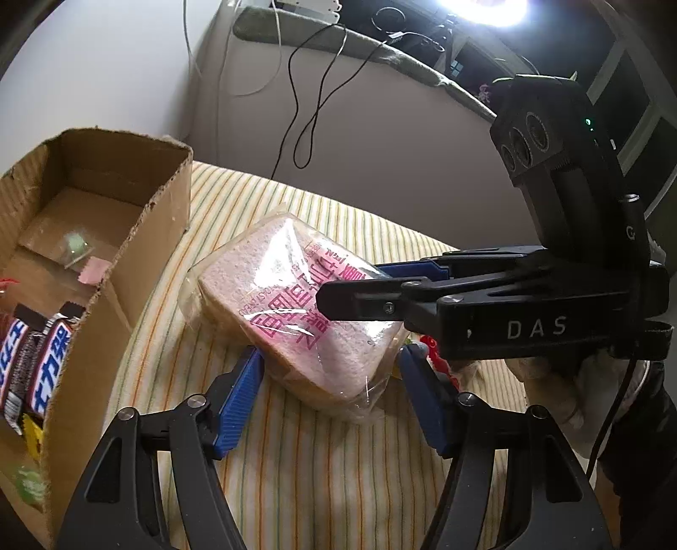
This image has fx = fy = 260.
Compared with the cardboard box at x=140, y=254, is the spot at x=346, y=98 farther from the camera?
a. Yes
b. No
a. Yes
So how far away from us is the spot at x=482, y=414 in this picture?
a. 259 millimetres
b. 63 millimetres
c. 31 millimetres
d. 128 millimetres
b. 63 millimetres
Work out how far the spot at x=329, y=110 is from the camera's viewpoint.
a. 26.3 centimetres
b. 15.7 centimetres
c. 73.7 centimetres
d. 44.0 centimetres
d. 44.0 centimetres
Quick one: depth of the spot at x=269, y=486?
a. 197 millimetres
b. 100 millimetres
b. 100 millimetres
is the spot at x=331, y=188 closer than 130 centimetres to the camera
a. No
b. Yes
b. Yes
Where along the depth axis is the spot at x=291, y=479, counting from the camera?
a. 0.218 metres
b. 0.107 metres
b. 0.107 metres
